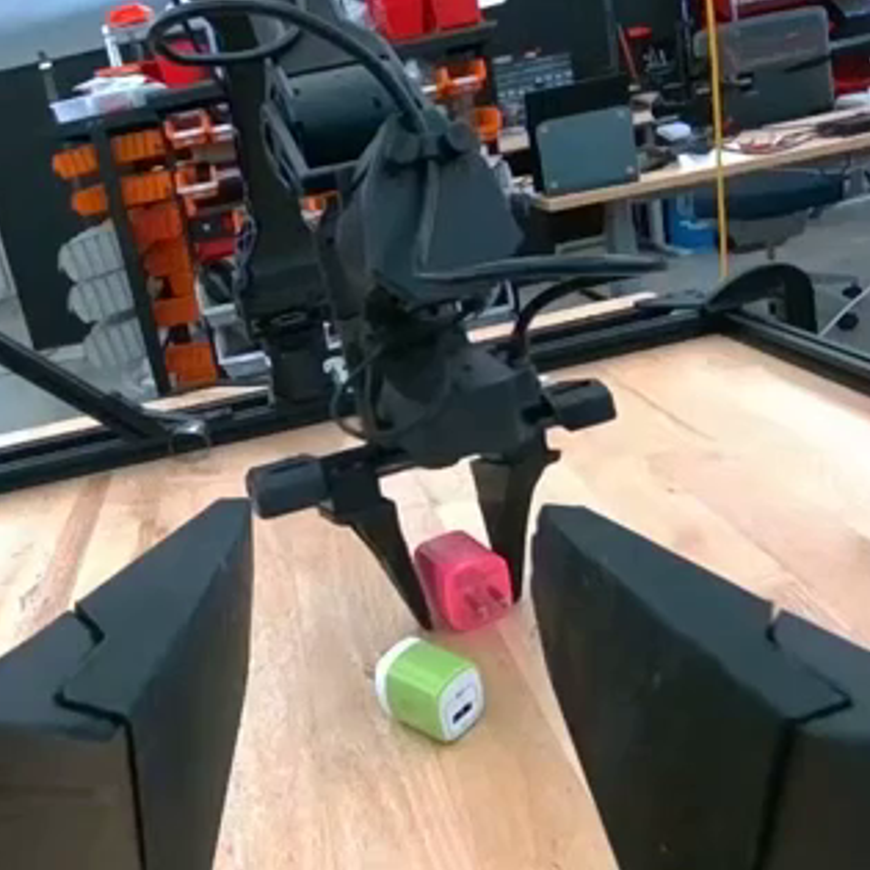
Can you estimate how long the green charger at column 423, row 680 is? (in centimetres)
Answer: 4.6
Please check if the green charger at column 423, row 680's width goes beyond 2 cm. (yes/no)
Answer: Yes
Could a parallel gripper set to 9 cm close around the pink charger at column 468, row 586? (yes/no)
Answer: Yes
Based on this photo, what's the distance between the pink charger at column 468, row 586 and the green charger at column 423, row 680? (in centimetres)
Answer: 7.0
What distance is the green charger at column 423, row 680 from the camera at? (in centimetres)
Answer: 35.8
